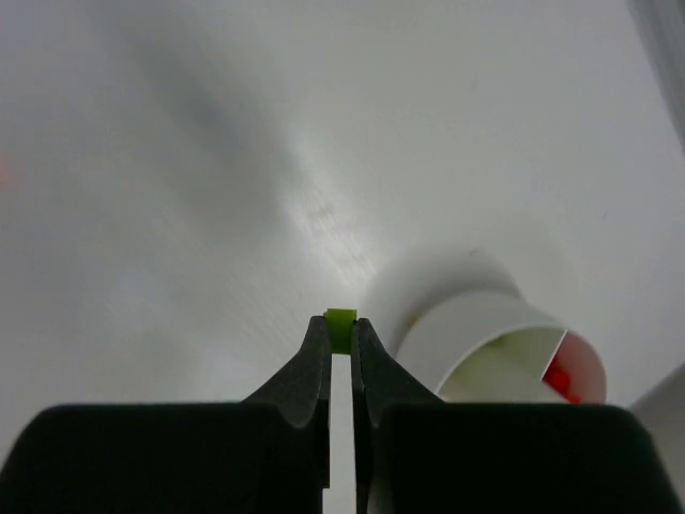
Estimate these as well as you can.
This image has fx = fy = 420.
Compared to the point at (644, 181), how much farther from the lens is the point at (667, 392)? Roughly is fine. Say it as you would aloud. eighty-eight millimetres
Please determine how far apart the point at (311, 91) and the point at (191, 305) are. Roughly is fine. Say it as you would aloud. one hundred eighty-three millimetres
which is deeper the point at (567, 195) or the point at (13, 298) the point at (567, 195)
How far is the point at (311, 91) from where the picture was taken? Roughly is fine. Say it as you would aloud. three hundred millimetres
